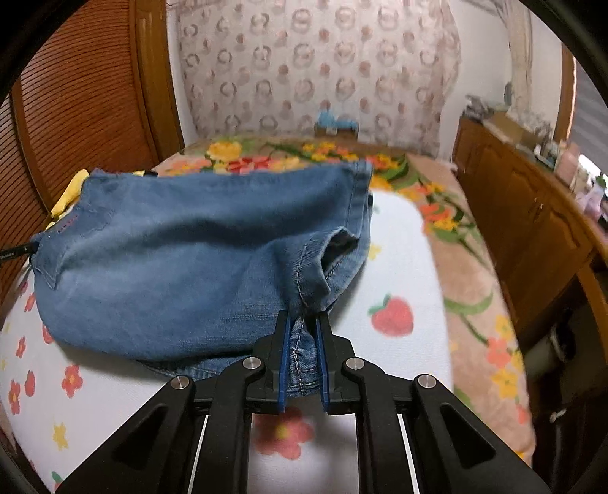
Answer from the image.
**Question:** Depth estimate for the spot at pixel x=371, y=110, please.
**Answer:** 149.2 centimetres.

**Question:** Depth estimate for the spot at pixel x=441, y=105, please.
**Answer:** 127.9 centimetres.

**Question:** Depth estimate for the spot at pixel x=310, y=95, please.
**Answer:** 150.7 centimetres.

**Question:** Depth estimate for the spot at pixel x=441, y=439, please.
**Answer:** 4.2 centimetres.

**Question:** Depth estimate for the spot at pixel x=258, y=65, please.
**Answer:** 135.7 centimetres.

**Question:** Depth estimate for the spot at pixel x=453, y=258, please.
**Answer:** 51.6 centimetres.

